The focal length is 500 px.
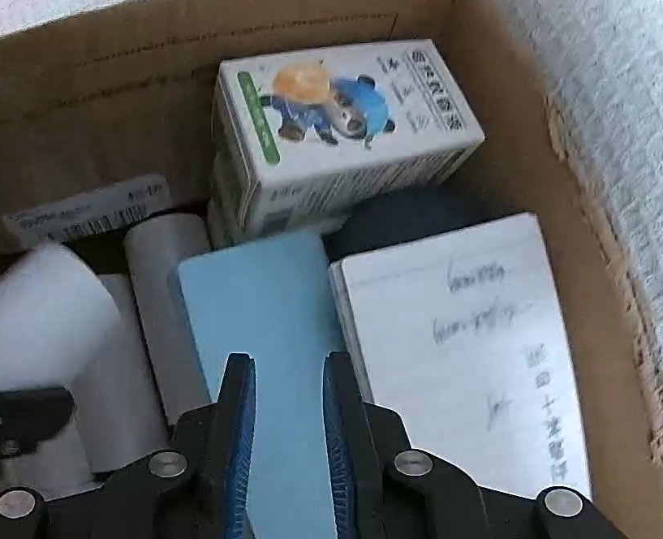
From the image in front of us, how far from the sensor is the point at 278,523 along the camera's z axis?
132 millimetres

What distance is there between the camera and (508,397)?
13.6 cm

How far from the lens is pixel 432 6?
0.145 meters

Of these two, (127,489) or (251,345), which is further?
(251,345)

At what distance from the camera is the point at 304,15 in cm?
13.1

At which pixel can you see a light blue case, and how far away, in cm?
(274, 371), 14.2 cm

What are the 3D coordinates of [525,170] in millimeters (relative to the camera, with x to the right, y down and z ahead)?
(60, -30, 144)

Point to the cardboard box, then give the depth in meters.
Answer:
(591, 209), 0.130 meters

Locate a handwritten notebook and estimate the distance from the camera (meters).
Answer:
(461, 355), 0.136 meters

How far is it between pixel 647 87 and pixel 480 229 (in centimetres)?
6.6

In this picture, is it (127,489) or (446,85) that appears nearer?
(127,489)

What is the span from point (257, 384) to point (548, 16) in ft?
0.459

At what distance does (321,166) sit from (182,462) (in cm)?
8.4

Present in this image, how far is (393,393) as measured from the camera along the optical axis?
0.132 m

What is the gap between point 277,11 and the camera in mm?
126

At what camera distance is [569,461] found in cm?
13.6

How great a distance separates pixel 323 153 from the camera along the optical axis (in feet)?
0.433

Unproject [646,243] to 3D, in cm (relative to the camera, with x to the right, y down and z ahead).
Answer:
(8.9, -0.5, 12.0)

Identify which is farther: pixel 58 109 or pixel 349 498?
pixel 58 109

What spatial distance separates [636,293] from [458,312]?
0.053m

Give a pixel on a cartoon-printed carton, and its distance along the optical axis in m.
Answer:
[339, 127], 0.135 m
